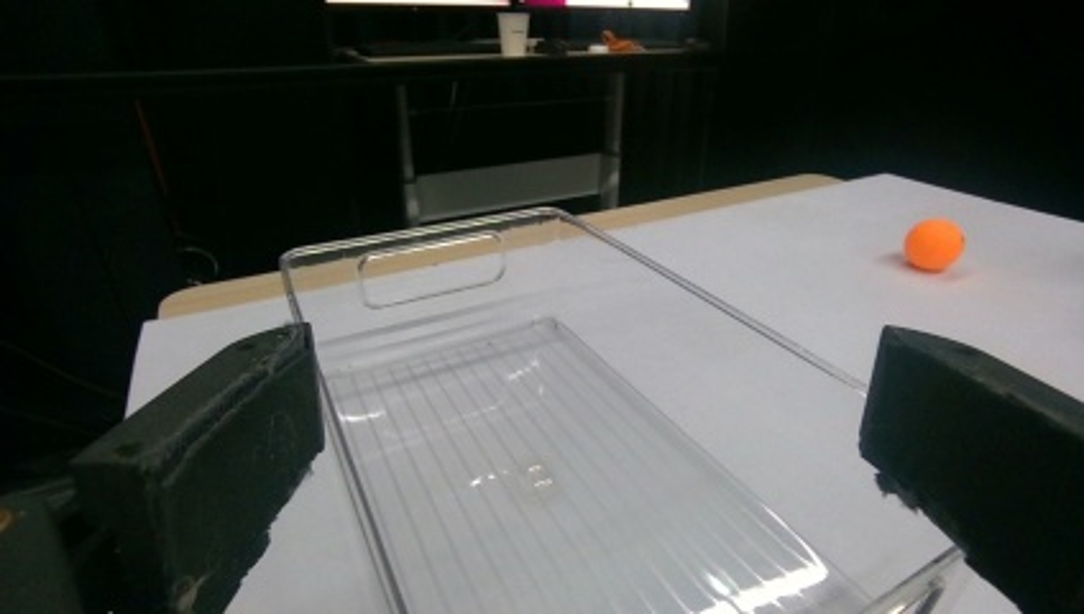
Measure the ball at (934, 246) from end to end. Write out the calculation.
Physical size ≈ 4.4 cm
Opposite edges: (934, 218), (934, 272)
Apparent size = 272 - 218 = 54 px
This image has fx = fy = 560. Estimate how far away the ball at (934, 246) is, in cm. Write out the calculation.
Depth = focal length * physical size / apparent size = 560 * 4.4 / 54 = 45.6 cm
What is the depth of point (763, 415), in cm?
29.6
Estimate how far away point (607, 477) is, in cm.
25.3
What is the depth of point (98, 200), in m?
1.07
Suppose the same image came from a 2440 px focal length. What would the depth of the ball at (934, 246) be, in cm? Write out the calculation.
Depth = focal length * physical size / apparent size = 2440 * 4.4 / 54 = 198.8 cm
